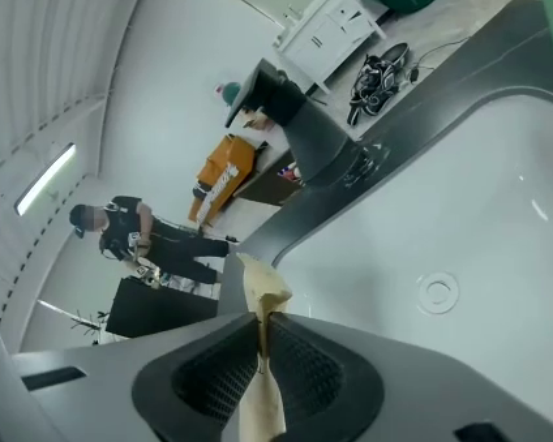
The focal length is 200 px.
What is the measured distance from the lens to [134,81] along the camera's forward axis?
2.12 m

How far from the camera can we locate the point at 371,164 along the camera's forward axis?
0.768 feet

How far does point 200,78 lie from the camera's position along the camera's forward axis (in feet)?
7.38

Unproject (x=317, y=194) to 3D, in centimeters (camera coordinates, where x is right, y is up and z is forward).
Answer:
(6.7, 4.2, 31.4)

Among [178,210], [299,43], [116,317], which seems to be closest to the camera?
[116,317]

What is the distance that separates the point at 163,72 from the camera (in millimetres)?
2108

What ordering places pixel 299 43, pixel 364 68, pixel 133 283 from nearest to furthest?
pixel 133 283 → pixel 364 68 → pixel 299 43

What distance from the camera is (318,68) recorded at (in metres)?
1.86

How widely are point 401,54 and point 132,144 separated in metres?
3.97

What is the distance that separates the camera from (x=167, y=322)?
1.12 m

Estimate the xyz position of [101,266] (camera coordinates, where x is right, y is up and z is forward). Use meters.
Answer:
(-3.177, -0.860, 2.814)

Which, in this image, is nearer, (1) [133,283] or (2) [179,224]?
(1) [133,283]

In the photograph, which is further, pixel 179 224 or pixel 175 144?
pixel 179 224

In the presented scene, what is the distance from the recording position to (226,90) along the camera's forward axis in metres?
1.43

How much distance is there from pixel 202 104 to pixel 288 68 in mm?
1335

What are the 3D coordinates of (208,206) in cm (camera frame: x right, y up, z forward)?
(-121.9, 25.3, 338.4)

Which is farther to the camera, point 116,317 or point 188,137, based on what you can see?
point 188,137

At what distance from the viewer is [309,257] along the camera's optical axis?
0.29 m

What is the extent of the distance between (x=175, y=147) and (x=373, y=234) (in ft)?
11.72

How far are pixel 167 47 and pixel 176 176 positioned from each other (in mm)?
2201

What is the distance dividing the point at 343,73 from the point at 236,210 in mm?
2327

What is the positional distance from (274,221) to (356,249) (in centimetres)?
19.0

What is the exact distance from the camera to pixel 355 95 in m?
1.32
